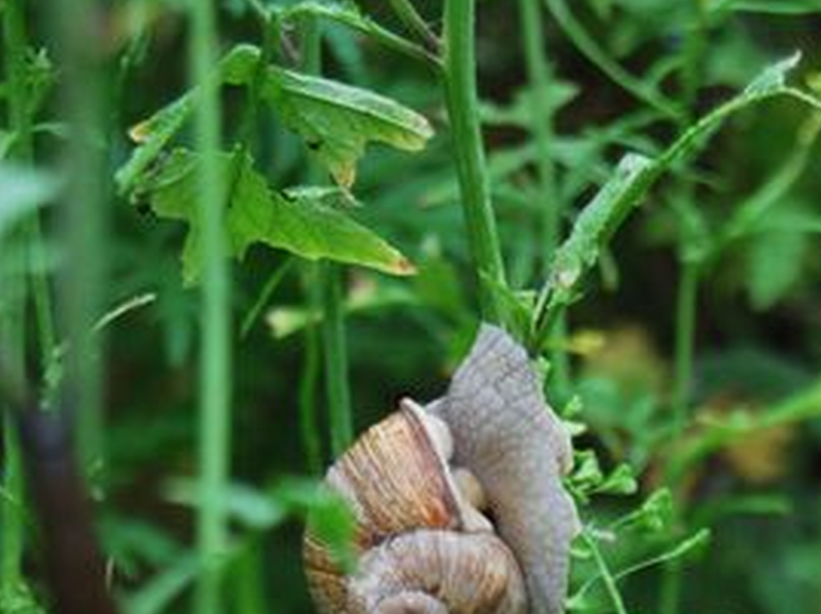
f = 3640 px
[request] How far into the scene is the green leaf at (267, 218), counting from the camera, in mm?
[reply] Roughly 517 mm.
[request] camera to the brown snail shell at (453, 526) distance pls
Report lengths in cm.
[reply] It's roughly 54.2 cm from the lens.
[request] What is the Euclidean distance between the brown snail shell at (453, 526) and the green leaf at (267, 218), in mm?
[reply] The distance is about 57 mm.
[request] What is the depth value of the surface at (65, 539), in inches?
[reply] The camera is 15.3 in from the surface at (65, 539).
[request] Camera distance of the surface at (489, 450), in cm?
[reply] It's about 54.4 cm away.
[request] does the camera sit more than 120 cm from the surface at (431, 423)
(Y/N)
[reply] N.
